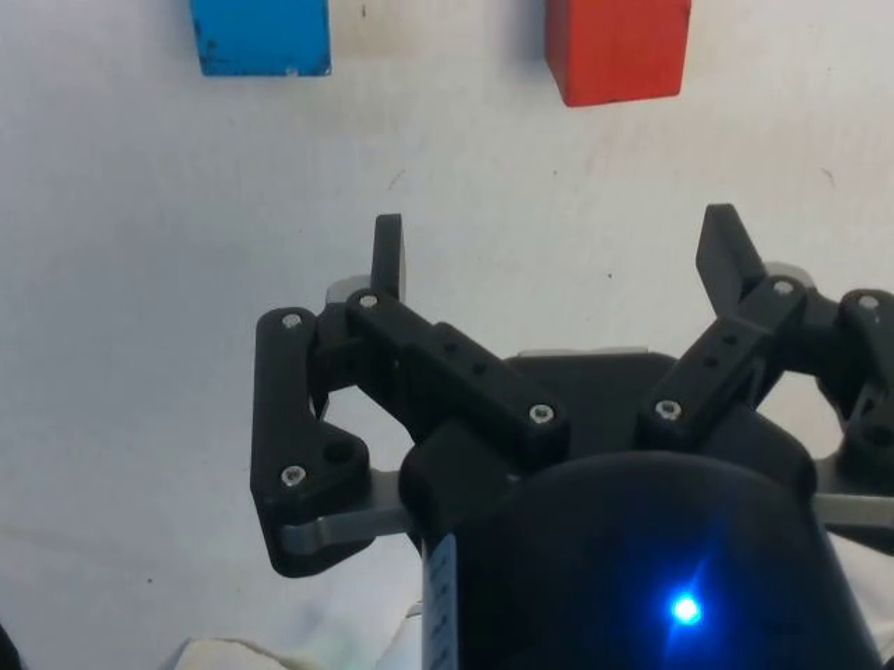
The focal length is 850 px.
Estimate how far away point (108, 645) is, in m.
0.698
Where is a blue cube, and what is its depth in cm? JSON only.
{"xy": [268, 38], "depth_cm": 32.3}
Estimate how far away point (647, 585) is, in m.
0.105
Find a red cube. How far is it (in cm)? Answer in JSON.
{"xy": [612, 49], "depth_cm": 33.7}
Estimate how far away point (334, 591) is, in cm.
67.6
